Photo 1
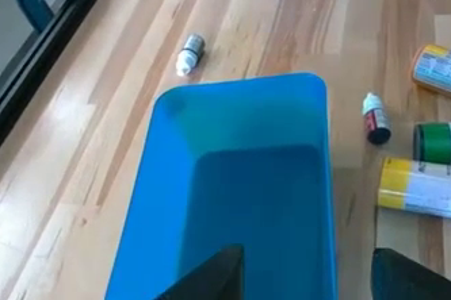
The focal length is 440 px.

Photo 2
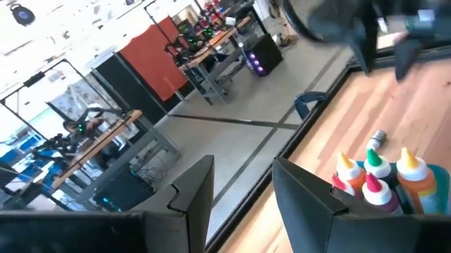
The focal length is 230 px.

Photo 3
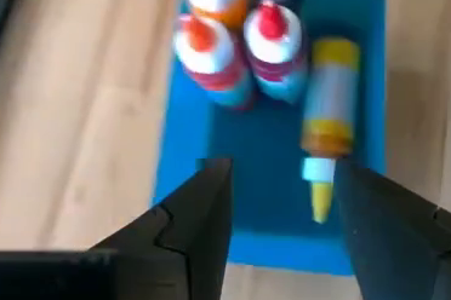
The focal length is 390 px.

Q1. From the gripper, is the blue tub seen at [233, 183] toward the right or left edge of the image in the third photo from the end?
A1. Left

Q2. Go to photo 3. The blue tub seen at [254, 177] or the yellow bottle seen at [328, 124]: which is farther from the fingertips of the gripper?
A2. The blue tub

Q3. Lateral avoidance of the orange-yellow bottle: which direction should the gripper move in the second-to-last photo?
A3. Left

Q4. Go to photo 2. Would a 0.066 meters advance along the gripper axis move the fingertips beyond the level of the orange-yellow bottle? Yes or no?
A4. No

